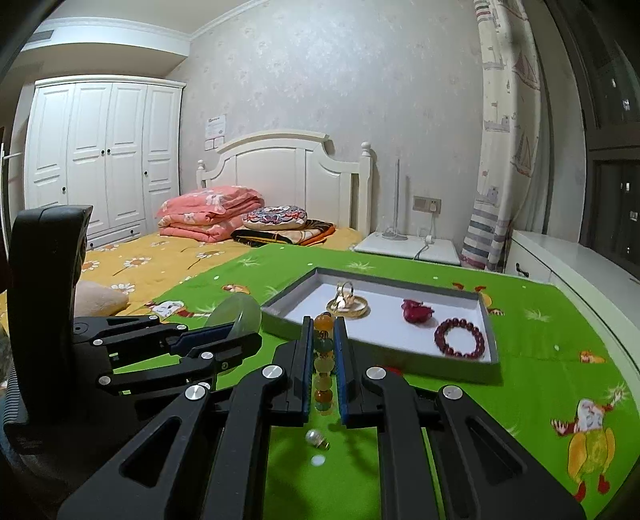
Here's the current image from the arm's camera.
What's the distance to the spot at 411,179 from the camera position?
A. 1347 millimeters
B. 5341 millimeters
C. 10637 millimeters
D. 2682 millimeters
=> A.
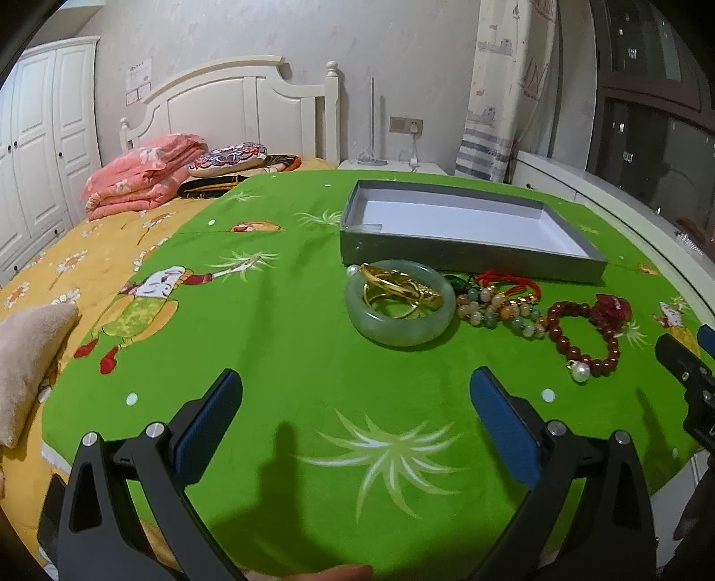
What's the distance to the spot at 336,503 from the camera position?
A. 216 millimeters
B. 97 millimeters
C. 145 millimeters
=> B.
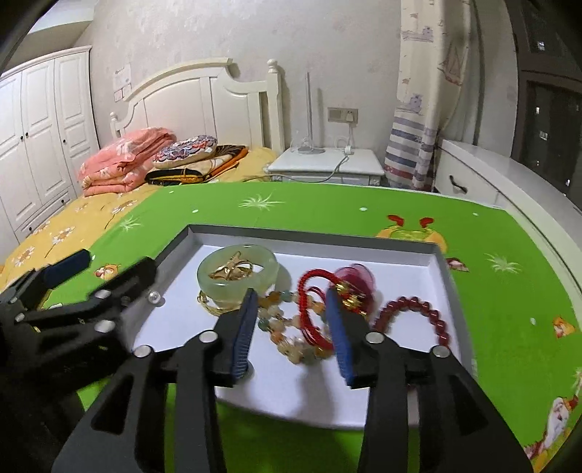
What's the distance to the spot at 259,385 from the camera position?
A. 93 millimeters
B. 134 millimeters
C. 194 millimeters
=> B.
